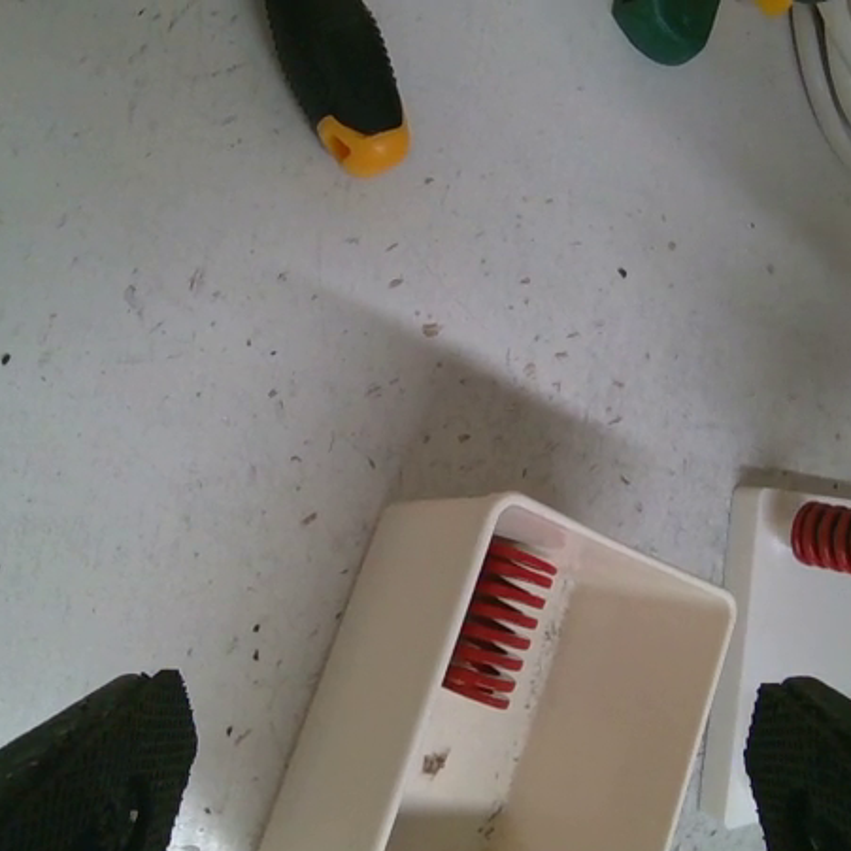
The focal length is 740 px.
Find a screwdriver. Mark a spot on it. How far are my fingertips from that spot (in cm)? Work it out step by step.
Where the fingertips would meet: pixel (478, 720), depth ≈ 9.5 cm
Screwdriver: pixel (333, 51), depth ≈ 20.7 cm
Forward = object depth - fingertip depth = 20.7 - 9.5 = 11.2 cm
Right of the fingertips ≈ -4.0 cm
Down from the fingertips ≈ -15.0 cm
Total distance = sqrt(forward^2 + right^2 + down^2) = sqrt(11.2^2 + (-4.0)^2 + (-15.0)^2) = 19.1 cm
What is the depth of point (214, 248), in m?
0.216
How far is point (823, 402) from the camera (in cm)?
39.1
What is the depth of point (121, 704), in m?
0.078
